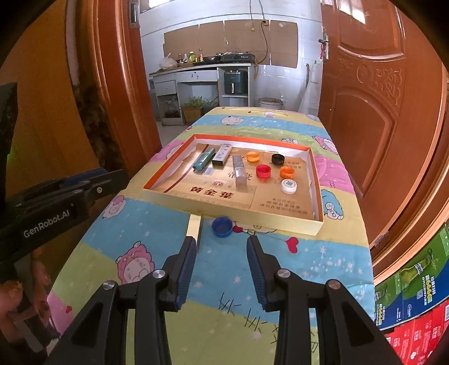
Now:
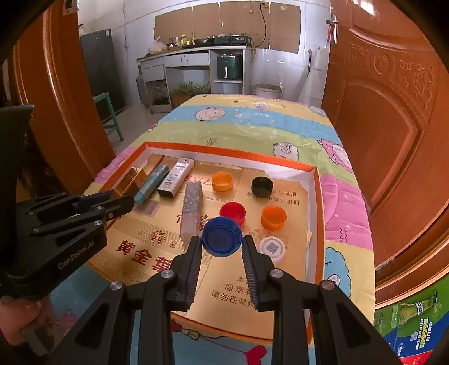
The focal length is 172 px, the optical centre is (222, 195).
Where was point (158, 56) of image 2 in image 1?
[170, 71]
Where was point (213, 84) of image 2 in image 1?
[221, 99]
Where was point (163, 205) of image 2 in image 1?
[217, 169]
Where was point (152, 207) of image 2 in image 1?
[209, 170]
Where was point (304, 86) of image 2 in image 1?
[303, 99]
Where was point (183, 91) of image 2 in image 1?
[193, 105]
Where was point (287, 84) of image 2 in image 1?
[288, 97]
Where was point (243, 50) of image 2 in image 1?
[248, 67]
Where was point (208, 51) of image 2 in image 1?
[216, 68]
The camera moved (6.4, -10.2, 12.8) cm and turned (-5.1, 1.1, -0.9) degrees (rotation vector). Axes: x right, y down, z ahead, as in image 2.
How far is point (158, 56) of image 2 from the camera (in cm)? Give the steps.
Same point in image 1: (170, 71)
Lens distortion: too large to triangulate
Depth by eye ≈ 124.0 cm
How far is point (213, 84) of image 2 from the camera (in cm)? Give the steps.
Same point in image 1: (221, 99)
Lens distortion: too large to triangulate
Depth by eye ≈ 150.3 cm
